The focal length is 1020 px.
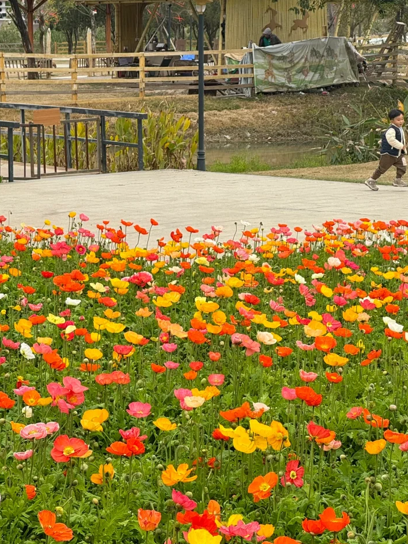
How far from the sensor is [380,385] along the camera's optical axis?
4.10m

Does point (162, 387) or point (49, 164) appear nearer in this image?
point (162, 387)

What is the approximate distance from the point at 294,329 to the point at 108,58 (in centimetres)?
3702

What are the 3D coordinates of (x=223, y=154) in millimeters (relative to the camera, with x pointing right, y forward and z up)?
(514, 26501, 3063)

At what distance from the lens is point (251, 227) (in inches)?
369

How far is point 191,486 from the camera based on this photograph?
313cm

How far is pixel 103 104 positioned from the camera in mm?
30942

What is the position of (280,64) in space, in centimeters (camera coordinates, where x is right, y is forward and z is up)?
(264, 3519, 714)

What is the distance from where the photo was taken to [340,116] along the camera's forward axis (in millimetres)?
32687

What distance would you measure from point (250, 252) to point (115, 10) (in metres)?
33.5

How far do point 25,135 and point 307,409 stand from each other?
12985 mm

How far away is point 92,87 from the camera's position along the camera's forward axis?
3545 cm

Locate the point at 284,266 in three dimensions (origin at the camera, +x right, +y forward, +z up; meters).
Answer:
(0.52, 6.65, 0.04)

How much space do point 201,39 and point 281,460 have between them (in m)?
15.6

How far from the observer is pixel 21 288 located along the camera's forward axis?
4523 millimetres

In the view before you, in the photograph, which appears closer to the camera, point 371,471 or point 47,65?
point 371,471

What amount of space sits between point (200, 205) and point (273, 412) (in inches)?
302

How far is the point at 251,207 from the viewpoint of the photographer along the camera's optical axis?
1126 centimetres

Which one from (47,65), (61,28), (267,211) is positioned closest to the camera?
(267,211)

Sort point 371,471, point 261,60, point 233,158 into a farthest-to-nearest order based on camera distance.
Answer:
1. point 261,60
2. point 233,158
3. point 371,471

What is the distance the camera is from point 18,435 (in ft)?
11.7

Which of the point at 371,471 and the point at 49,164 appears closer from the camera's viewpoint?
the point at 371,471

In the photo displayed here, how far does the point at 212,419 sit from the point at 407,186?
451 inches
